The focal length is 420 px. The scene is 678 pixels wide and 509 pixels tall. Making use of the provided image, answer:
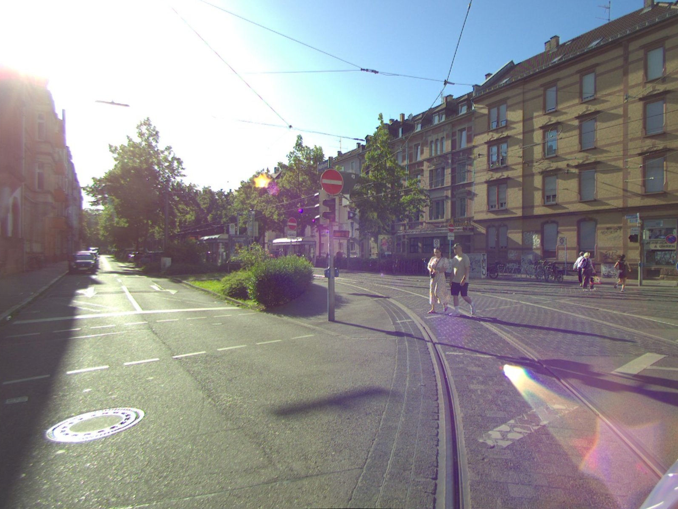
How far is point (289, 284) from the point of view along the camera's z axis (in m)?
13.5

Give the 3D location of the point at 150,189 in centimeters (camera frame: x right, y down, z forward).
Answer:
(-2330, -772, 5302)

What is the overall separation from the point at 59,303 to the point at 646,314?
15.5 meters

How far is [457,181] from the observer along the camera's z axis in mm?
43523

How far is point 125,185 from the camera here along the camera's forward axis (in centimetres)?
4758

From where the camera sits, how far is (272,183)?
4878 centimetres

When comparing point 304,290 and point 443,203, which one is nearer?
point 304,290

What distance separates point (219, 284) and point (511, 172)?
29.8 m

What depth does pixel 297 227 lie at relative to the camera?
67.5 ft

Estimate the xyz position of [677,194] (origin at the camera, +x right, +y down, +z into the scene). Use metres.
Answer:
(21.97, -3.76, 26.42)

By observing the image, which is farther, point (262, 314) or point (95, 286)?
point (95, 286)

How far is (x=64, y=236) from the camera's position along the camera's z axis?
6360 centimetres

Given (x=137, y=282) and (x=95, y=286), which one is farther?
(x=137, y=282)

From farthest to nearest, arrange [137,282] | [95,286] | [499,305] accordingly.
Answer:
[137,282]
[95,286]
[499,305]

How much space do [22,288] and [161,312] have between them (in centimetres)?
944

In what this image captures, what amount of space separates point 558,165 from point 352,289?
2579 centimetres

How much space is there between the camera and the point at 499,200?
127 ft

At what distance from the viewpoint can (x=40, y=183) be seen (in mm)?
36548

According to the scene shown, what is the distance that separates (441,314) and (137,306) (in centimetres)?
792

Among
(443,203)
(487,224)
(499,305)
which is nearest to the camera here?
(499,305)

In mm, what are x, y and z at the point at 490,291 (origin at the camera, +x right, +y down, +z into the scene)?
(5717, 1327, 15691)

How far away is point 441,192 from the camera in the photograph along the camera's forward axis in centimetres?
4538

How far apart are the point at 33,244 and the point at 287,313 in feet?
106
